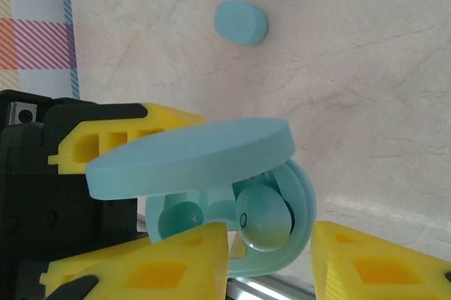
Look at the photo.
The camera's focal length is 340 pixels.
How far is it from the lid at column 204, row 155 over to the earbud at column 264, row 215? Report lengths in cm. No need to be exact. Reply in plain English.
The actual distance between the lid at column 204, row 155 and the earbud at column 264, row 215 is close to 3 centimetres.
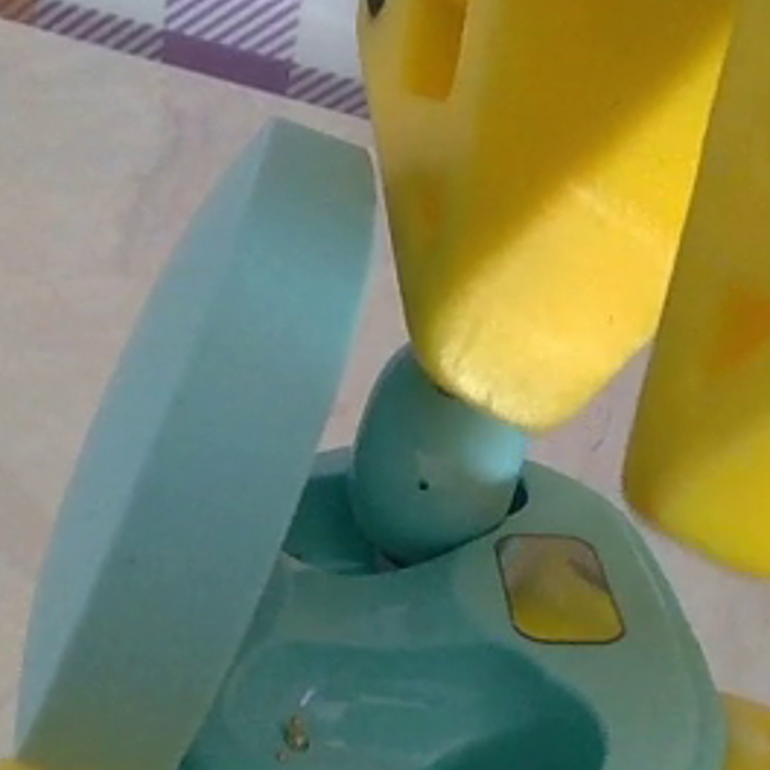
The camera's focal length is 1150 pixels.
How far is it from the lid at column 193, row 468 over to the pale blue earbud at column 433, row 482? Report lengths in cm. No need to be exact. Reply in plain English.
The actual distance between the lid at column 193, row 468 and the pale blue earbud at column 433, row 482 is close to 3 centimetres.
